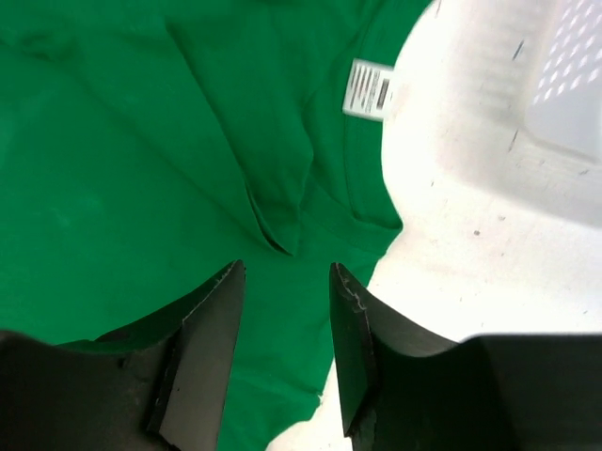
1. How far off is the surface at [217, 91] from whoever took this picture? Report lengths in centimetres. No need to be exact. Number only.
23
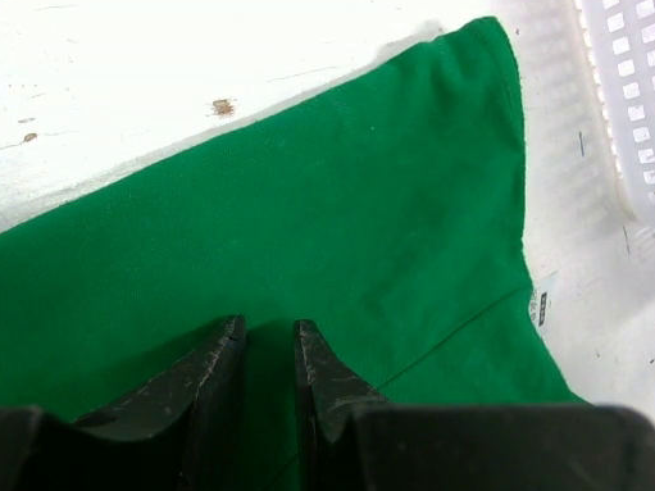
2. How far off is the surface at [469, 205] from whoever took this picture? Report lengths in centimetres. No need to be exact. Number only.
21
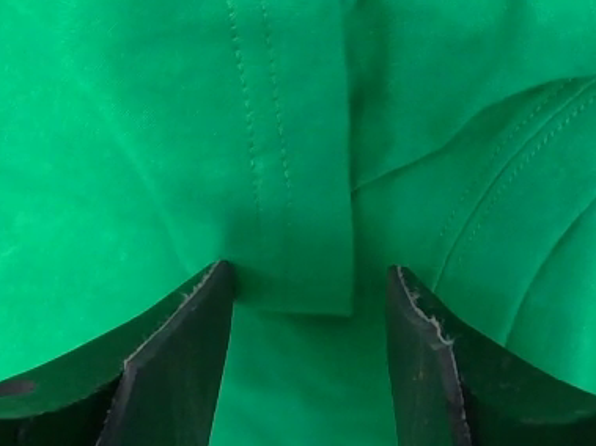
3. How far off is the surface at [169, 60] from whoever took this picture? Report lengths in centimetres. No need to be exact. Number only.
13
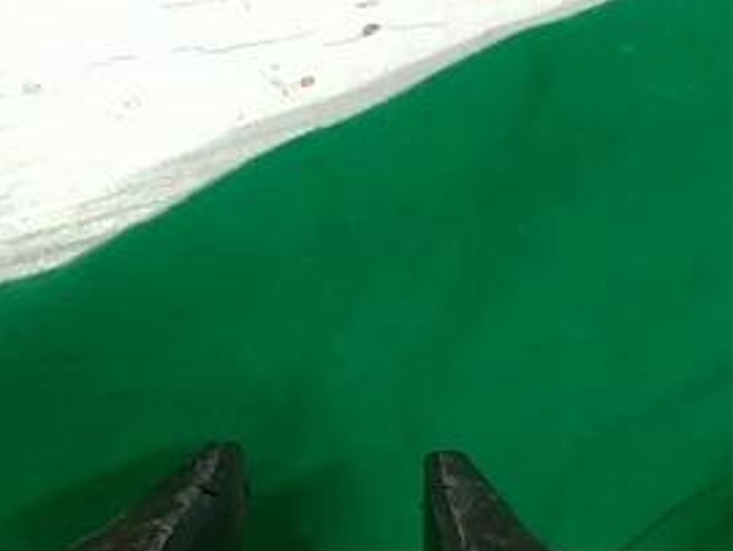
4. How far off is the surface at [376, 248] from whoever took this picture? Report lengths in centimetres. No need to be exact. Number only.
18
